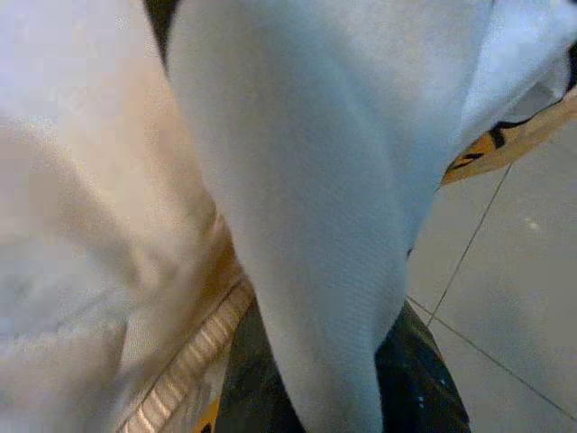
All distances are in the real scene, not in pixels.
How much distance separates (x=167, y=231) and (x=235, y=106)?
38mm

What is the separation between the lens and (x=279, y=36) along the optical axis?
0.048 meters

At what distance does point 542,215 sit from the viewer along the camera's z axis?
825mm

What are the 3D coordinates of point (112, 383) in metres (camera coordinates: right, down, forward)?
(-0.042, 0.039, 0.087)

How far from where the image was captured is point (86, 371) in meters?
0.082

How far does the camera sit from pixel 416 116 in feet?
0.202

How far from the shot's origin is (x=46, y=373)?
0.078 meters

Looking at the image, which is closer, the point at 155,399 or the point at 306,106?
the point at 306,106

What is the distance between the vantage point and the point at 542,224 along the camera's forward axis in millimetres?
818

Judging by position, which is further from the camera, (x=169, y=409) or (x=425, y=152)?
(x=169, y=409)

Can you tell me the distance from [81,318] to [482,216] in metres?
0.846

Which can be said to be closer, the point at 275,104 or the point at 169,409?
the point at 275,104

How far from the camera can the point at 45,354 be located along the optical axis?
0.077 meters

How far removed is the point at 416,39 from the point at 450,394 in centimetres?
6.0

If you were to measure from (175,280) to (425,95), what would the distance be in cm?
6.3

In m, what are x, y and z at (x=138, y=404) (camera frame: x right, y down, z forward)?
(-0.037, 0.046, 0.090)

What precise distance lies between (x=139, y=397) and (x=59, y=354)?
23mm

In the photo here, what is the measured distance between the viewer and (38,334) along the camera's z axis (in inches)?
3.02

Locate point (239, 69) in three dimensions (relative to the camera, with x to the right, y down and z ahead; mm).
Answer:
(-7, -19, 47)

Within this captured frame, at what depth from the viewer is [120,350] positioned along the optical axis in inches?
3.39
